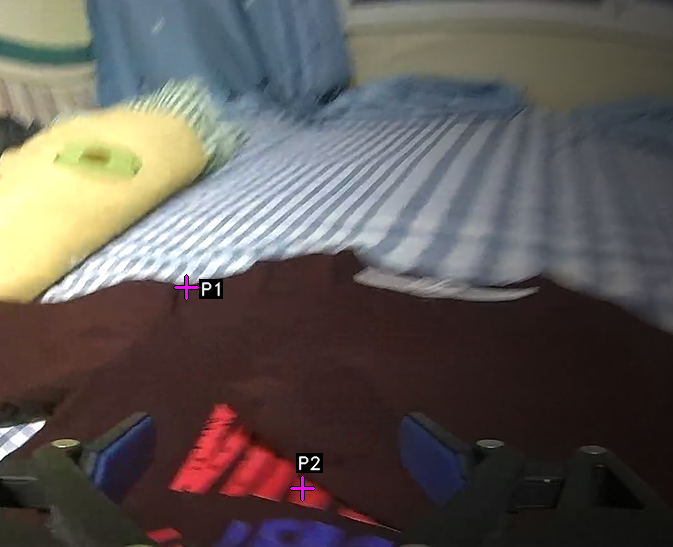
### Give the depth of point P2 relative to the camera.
Maybe 0.281 m.

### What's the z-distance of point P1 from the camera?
Around 0.510 m.

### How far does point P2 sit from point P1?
roughly 0.299 m

